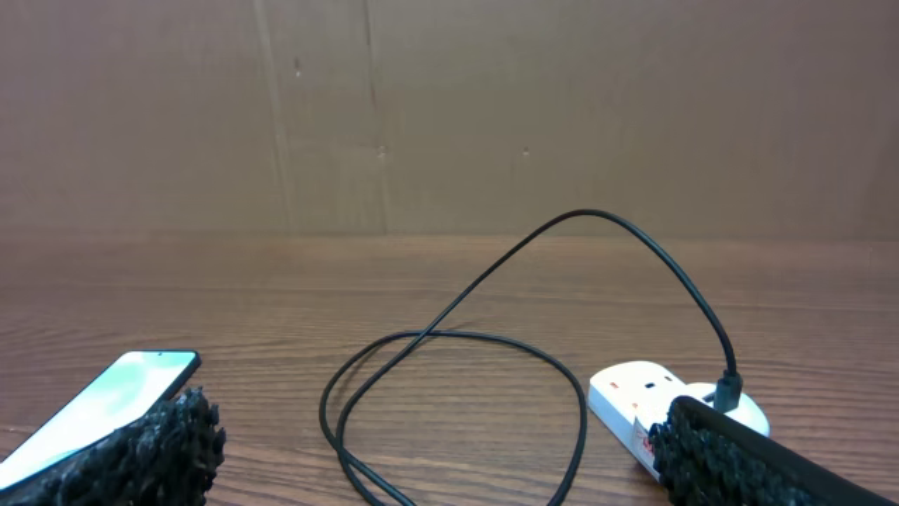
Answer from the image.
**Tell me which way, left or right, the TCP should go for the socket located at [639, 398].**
Right.

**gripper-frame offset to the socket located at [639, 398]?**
13.2 cm right / 14.9 cm down / 17.0 cm forward.

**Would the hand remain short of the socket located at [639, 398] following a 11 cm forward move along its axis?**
Yes.

